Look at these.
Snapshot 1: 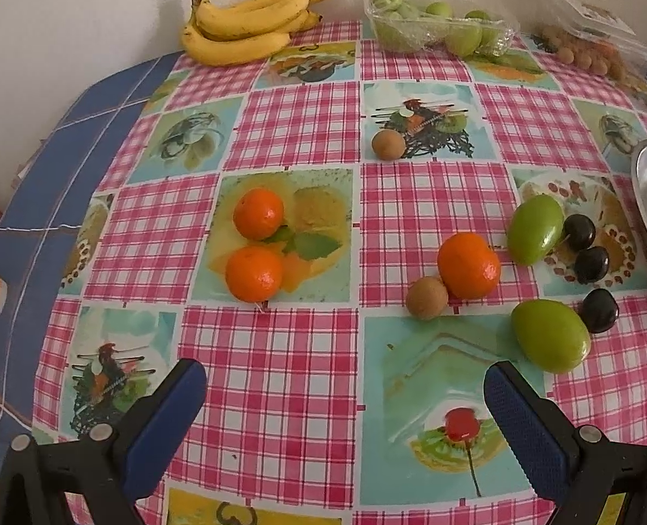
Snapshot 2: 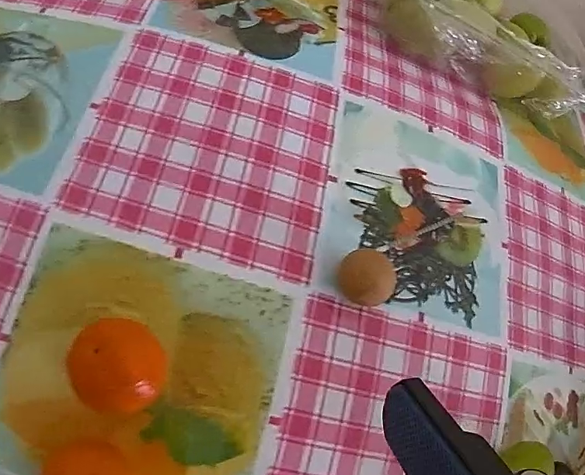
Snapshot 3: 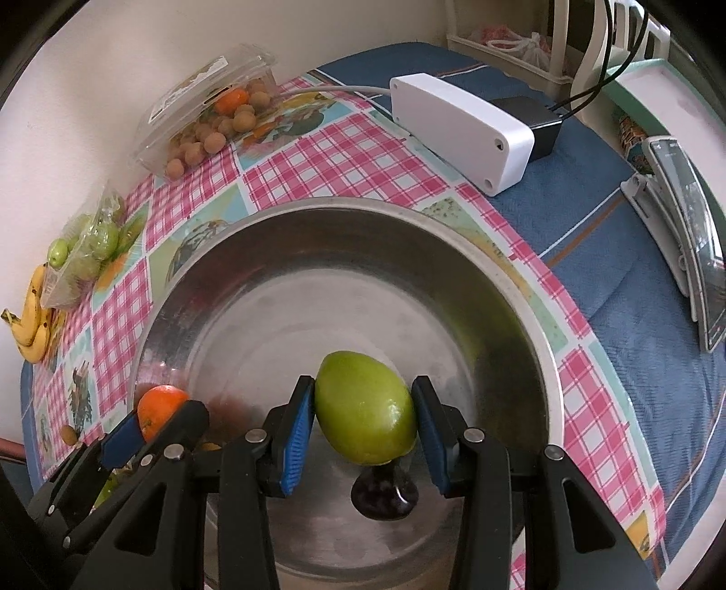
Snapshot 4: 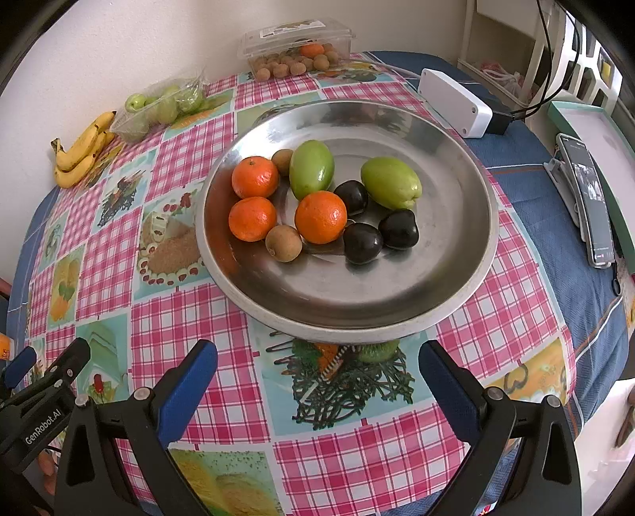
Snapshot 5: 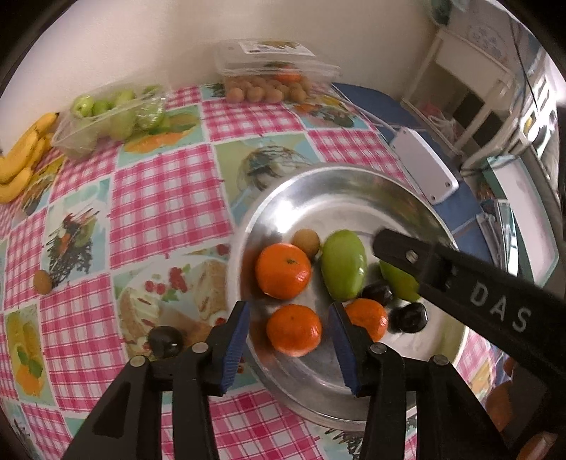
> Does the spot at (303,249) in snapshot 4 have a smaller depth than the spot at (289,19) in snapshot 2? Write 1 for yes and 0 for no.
1
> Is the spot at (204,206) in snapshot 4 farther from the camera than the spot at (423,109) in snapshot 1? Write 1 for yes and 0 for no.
0
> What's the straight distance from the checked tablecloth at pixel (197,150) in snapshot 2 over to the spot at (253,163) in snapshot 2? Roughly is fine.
About 3 centimetres.
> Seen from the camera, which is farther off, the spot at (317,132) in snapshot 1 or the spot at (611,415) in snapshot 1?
The spot at (317,132) in snapshot 1.
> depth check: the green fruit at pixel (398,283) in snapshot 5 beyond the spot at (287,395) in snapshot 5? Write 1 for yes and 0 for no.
1
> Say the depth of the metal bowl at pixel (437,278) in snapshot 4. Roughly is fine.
About 15 centimetres.
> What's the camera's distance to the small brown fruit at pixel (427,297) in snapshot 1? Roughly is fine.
About 18 centimetres.
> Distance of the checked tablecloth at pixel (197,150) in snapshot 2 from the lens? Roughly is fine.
About 23 centimetres.
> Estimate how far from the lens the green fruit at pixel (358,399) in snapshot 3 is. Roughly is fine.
About 10 centimetres.
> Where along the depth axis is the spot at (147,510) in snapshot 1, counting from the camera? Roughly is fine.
About 16 centimetres.
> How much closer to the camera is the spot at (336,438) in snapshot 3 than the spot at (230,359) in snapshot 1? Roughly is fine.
10 centimetres.
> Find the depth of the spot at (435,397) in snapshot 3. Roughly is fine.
About 10 centimetres.
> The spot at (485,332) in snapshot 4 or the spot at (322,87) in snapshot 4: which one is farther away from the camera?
The spot at (322,87) in snapshot 4.
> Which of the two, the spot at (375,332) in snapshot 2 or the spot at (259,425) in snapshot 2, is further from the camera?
The spot at (375,332) in snapshot 2.
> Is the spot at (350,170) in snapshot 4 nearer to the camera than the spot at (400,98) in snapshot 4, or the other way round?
The spot at (350,170) in snapshot 4.
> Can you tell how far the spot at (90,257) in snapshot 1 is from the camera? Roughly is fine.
About 27 centimetres.
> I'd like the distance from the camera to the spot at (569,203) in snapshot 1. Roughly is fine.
About 22 centimetres.
